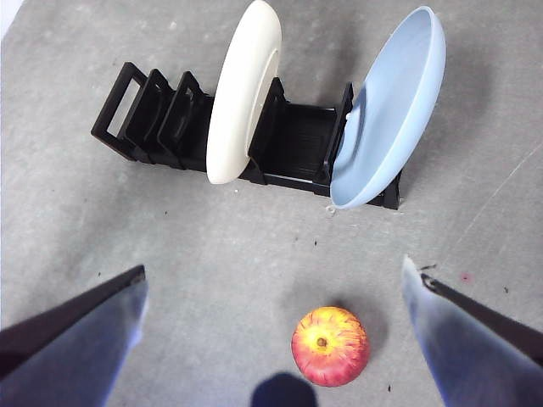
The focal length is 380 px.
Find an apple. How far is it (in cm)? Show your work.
Pixel: (330, 346)
Edges: (298, 366), (363, 327)
Size in the image = √((363 − 298)² + (366 − 327)²) = 76 px
Real size ≈ 6.9 cm
Depth = focal length × real size / size in the image = 380 × 6.9 / 76 = 34.5 cm
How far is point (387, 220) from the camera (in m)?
0.430
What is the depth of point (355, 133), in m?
0.465
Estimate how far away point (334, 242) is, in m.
0.439
